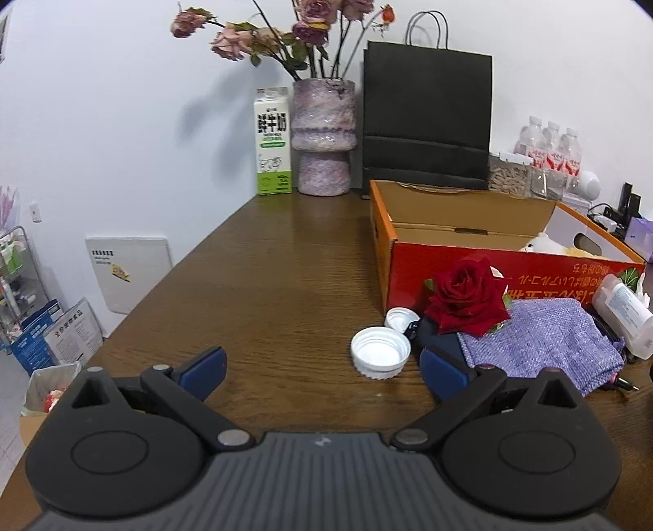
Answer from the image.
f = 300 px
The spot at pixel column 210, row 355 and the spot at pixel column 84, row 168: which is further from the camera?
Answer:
spot at pixel column 84, row 168
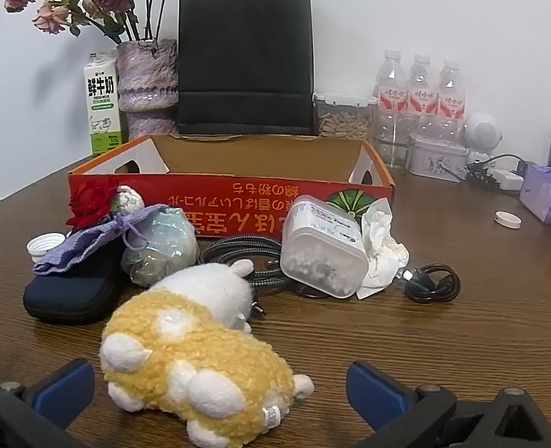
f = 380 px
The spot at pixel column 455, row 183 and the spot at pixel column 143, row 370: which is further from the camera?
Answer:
spot at pixel column 455, row 183
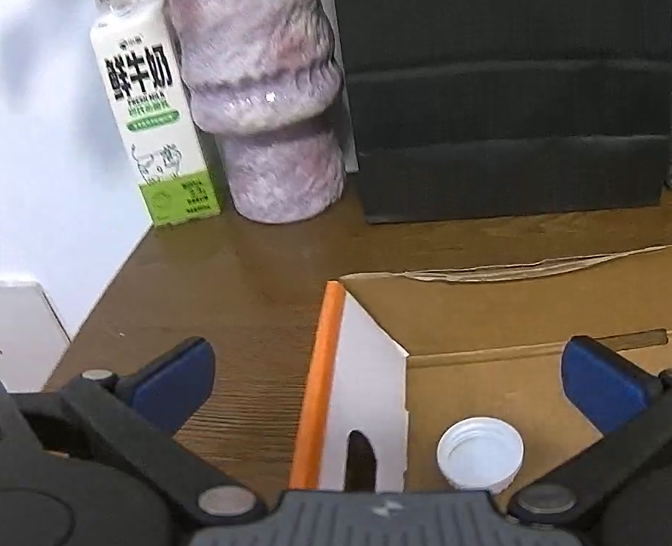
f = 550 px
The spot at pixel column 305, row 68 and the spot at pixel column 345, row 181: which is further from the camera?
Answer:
spot at pixel column 345, row 181
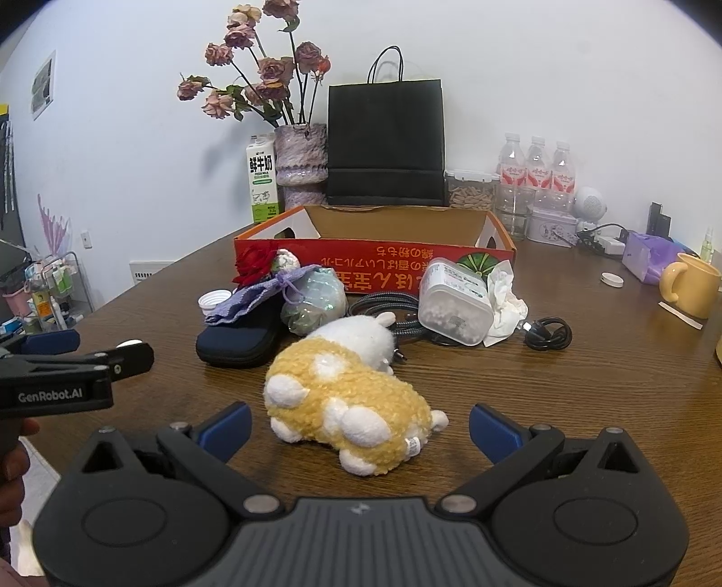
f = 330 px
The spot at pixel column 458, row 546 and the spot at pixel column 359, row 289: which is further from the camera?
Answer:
spot at pixel column 359, row 289
